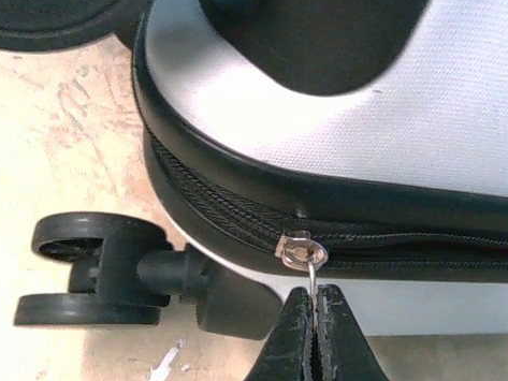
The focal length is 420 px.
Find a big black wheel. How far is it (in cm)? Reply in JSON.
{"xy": [37, 309], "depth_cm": 16.3}
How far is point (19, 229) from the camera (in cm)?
24.2
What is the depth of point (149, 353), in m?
0.222
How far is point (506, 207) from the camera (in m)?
0.130
